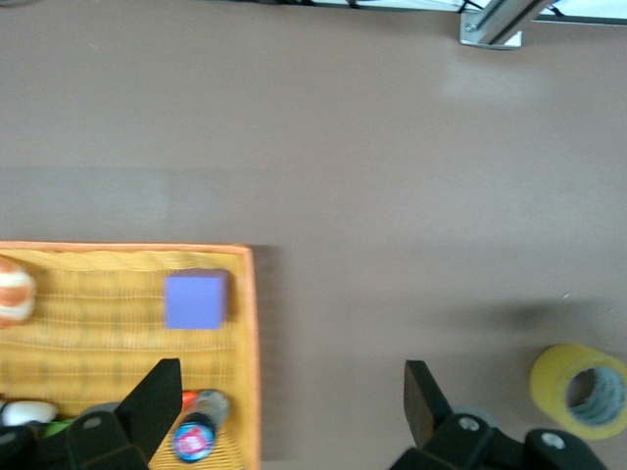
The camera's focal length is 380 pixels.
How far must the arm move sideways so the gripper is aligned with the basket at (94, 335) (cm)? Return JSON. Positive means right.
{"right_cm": -27.7}
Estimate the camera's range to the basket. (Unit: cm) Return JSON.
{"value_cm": 48.6}
